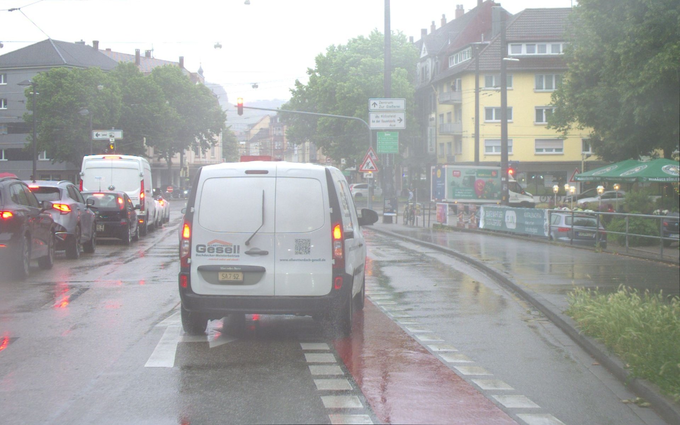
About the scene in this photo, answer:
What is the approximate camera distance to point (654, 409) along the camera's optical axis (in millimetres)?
8556

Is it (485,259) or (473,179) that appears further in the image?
(473,179)

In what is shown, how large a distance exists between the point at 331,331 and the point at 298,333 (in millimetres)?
329

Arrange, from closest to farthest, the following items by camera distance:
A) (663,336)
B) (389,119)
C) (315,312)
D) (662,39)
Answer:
1. (663,336)
2. (315,312)
3. (662,39)
4. (389,119)

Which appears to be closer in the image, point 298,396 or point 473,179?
point 298,396

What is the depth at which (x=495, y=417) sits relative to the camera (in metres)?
8.17

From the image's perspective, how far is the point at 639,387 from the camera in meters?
9.28

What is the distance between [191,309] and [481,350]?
9.33 feet

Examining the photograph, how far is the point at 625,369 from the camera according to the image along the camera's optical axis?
10.1 metres

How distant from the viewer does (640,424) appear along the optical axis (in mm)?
8060

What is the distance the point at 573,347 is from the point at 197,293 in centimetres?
373

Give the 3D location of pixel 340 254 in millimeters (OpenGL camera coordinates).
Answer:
(27, -433, -11542)

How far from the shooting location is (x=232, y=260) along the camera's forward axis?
11597 millimetres

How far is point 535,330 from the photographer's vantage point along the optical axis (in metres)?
13.3

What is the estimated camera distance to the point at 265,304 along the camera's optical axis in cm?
1154

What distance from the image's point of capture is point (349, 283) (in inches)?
458

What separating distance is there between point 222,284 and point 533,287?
7855mm

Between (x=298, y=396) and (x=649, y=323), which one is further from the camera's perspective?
(x=298, y=396)

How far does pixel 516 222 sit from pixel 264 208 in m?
24.9

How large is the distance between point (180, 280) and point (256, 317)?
808mm

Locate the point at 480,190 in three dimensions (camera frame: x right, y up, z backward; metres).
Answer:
(8.78, 1.09, -74.75)

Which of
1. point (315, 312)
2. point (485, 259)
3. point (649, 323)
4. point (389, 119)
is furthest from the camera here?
point (389, 119)

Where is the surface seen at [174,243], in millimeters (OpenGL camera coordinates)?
(-1574, -336, -11712)
